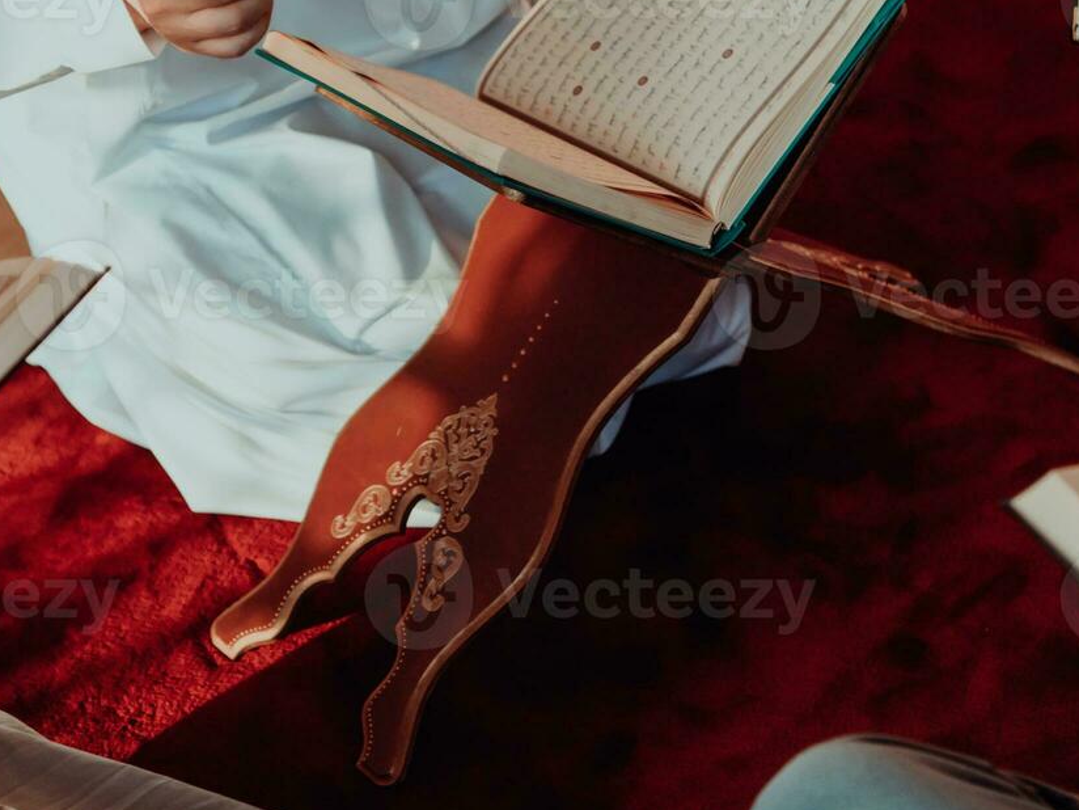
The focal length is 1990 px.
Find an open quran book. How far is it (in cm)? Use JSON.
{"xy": [643, 80], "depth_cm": 98.1}
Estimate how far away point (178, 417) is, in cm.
120.0
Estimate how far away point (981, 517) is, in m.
1.169
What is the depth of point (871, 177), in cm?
137.3
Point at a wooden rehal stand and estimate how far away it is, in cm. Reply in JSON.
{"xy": [521, 429], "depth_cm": 106.0}
